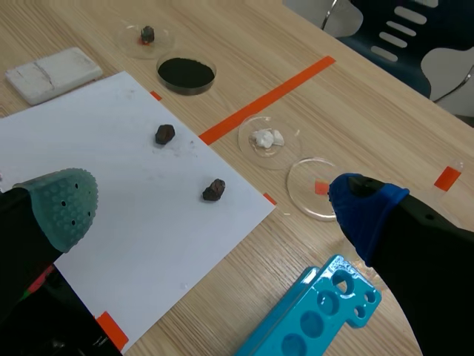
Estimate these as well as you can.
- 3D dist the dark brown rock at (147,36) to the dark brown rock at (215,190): 0.297 metres
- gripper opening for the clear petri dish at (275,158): 0.091 metres
